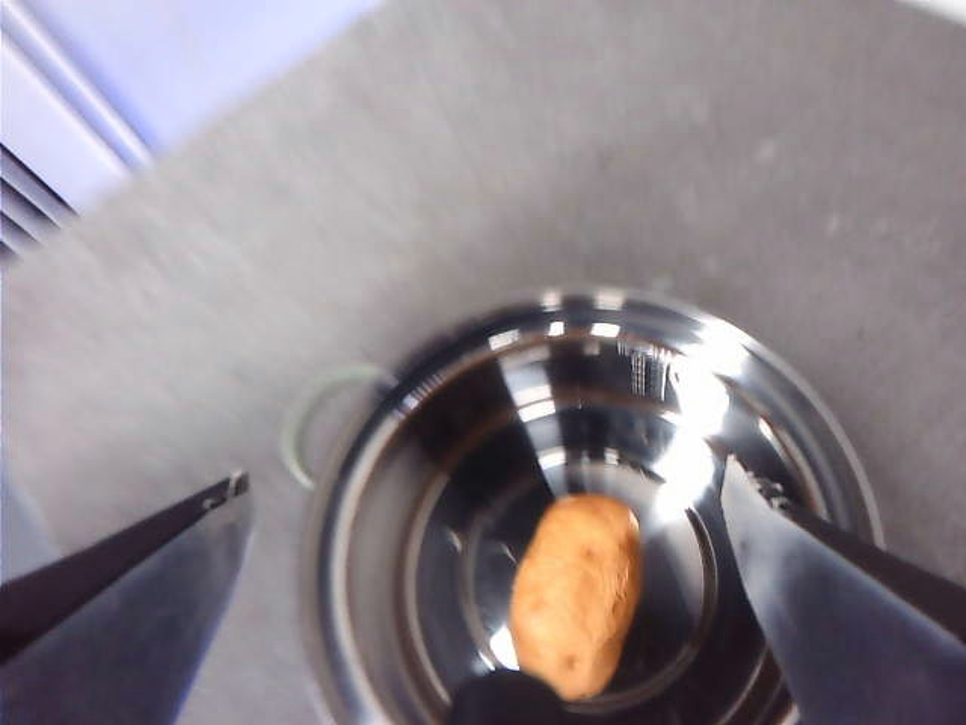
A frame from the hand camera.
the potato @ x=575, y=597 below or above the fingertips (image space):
below
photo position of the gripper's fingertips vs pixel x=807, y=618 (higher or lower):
higher
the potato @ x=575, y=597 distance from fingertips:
18.7 cm
